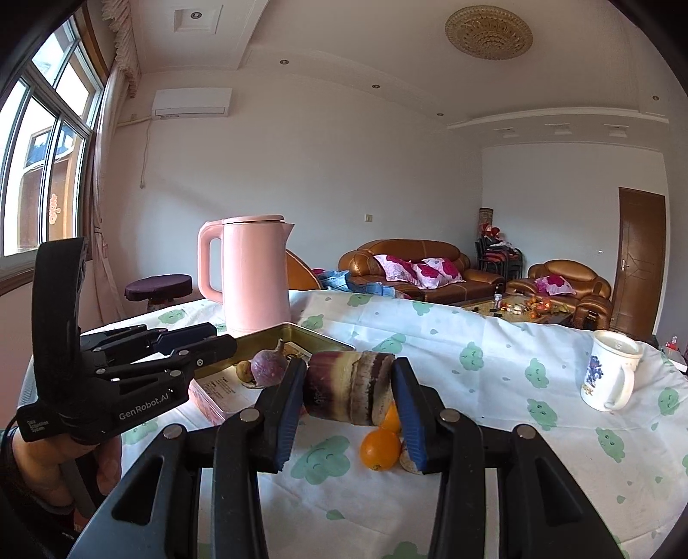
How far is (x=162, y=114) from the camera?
1.570m

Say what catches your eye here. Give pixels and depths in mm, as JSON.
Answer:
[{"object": "oranges", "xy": [379, 449], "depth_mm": 197}]

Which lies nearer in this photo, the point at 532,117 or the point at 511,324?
the point at 511,324

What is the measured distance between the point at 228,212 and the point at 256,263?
219.6cm

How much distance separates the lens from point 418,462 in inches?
2.64

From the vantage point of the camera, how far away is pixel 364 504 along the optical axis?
0.162 metres

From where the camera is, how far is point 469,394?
308 millimetres

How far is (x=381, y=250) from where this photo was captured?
2939 mm

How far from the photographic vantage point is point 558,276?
106.17 inches

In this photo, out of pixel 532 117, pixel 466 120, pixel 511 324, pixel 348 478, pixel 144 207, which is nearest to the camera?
pixel 348 478

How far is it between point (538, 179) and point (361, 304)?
4.465 meters

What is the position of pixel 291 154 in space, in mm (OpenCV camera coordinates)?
(-584, -1492, 2445)

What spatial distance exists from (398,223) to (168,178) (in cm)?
275.3

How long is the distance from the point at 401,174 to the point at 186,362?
3565 millimetres

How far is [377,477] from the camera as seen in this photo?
19.0 centimetres

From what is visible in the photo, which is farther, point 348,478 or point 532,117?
point 532,117

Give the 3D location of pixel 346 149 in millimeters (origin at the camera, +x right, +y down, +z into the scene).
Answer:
(-7, -1707, 2744)

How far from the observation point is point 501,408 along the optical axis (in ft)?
0.886
